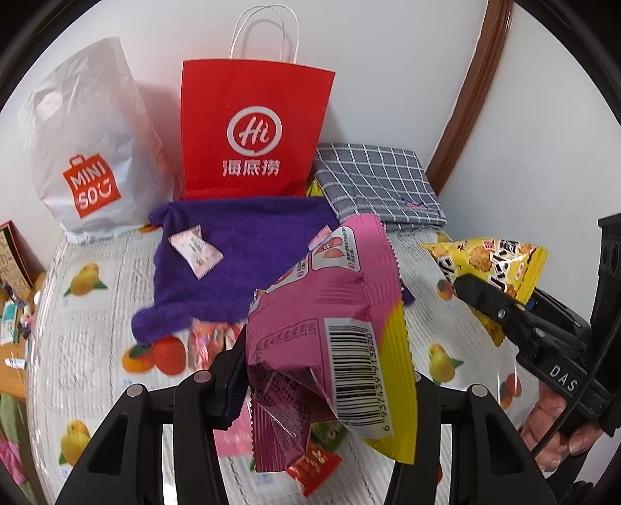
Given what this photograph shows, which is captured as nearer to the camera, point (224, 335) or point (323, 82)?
point (224, 335)

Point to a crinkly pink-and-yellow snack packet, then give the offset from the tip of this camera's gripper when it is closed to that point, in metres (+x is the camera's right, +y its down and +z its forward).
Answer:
(330, 310), offset (0.008, -0.022, -0.055)

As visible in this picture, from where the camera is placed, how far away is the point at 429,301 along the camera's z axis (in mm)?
375

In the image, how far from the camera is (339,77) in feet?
1.227

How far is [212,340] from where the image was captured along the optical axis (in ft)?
0.788

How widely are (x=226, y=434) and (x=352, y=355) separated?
212 mm

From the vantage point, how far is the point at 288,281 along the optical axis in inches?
3.81

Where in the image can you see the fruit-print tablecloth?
(97,330)

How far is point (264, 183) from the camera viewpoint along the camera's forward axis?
398 millimetres

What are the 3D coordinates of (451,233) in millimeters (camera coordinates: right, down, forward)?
(478, -120, 677)

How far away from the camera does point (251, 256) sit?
0.353 m

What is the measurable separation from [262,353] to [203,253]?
281 mm

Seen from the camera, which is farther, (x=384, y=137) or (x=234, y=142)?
(x=384, y=137)

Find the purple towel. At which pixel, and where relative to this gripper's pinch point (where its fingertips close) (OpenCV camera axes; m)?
(241,248), offset (-0.100, -0.068, 0.230)

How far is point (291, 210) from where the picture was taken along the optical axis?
432 millimetres

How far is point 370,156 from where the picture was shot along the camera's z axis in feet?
1.716

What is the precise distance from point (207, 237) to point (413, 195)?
1.589ft

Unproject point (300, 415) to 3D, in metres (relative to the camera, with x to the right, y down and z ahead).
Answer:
(-0.002, 0.053, 0.075)

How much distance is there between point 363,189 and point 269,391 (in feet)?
1.482

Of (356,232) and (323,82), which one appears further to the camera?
(323,82)
